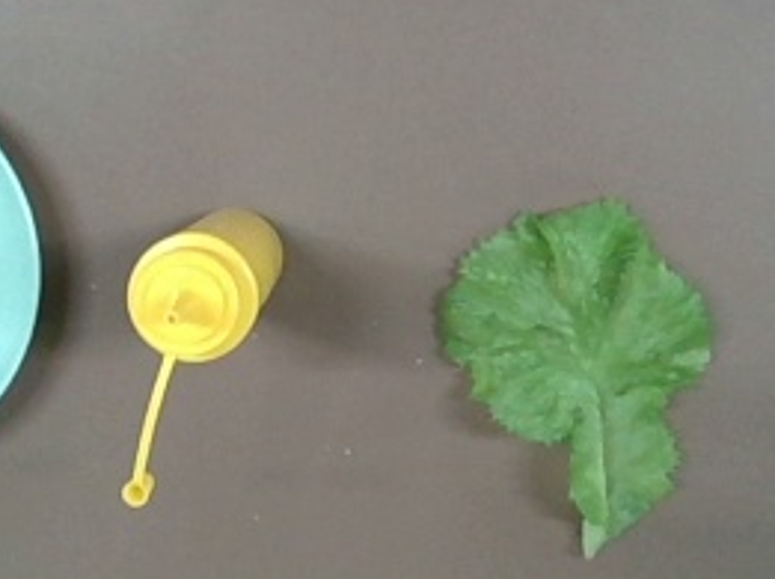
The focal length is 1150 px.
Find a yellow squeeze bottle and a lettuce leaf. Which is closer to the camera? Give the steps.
Yellow squeeze bottle: at (197, 280), depth: about 40.6 cm
Lettuce leaf: at (574, 331), depth: about 55.0 cm
Comparison: 40.6 < 55.0
Answer: yellow squeeze bottle
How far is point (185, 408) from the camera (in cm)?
56.6
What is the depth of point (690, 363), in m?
0.552
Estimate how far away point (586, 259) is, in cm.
54.5
